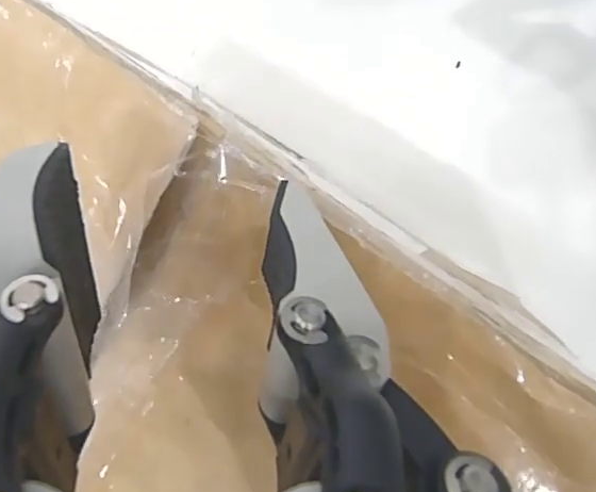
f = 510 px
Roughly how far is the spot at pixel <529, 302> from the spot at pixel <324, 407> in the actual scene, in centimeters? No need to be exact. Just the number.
23

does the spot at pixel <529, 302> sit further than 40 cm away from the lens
nope

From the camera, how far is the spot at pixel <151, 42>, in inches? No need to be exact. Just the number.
13

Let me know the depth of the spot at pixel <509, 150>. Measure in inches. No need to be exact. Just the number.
11

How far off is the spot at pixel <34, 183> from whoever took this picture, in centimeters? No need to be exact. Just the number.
10

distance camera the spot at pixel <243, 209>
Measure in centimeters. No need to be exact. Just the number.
14

